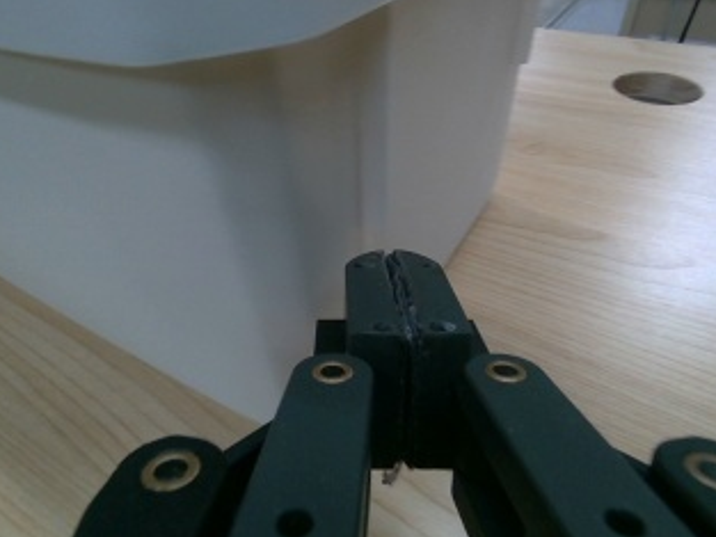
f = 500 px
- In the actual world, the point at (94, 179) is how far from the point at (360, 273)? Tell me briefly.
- ~58 millimeters
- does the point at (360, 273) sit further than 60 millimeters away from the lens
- Yep
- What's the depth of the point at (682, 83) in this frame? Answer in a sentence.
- It's 309 millimeters away.
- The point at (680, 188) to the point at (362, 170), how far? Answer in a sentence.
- That's roughly 192 millimeters.
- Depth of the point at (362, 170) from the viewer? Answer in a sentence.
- Its depth is about 107 millimeters.
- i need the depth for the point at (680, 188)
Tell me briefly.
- 229 millimeters or so.
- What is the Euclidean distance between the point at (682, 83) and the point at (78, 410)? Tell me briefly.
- About 366 millimeters.
